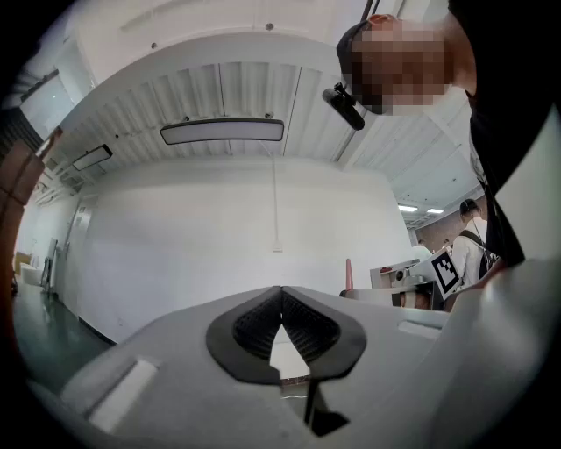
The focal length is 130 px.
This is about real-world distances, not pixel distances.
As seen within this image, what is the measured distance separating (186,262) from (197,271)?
0.156m

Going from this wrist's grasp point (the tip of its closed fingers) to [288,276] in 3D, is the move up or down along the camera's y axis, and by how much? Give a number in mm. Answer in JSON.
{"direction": "down", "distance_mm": 450}

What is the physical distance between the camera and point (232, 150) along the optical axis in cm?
164.8

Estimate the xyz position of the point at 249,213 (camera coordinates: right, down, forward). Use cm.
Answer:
(-33.1, -9.5, 137.8)

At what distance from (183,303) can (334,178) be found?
2.285 metres

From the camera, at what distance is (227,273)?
44.25 inches

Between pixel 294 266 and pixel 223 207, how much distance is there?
959 mm

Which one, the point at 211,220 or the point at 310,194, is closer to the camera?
the point at 211,220

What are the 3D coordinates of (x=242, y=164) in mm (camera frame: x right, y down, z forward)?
(-509, -775, 1645)

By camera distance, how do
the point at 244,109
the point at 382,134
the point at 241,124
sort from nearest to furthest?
the point at 241,124 → the point at 244,109 → the point at 382,134

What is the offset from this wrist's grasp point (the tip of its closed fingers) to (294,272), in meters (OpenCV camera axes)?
(0.118, 0.415, 1.084)

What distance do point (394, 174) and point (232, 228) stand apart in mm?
2992

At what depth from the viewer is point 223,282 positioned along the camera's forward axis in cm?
108.7

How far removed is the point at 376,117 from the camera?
1.027 metres

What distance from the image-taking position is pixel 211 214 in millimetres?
1330

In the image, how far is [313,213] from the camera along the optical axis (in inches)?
57.63

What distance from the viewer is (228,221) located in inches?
51.89

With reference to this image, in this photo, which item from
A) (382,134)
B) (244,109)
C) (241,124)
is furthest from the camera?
(382,134)

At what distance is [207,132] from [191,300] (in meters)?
1.588

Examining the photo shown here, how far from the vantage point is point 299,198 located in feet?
4.988

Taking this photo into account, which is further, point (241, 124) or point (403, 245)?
point (403, 245)

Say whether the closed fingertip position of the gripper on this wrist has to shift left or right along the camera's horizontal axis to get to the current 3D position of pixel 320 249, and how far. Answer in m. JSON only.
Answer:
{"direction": "right", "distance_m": 0.399}

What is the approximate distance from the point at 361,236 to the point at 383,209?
2.257 ft

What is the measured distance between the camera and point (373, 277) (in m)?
1.205

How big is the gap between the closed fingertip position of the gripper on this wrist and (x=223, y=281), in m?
1.212

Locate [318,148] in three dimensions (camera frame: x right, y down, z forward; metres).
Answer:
(0.542, -1.055, 1.709)
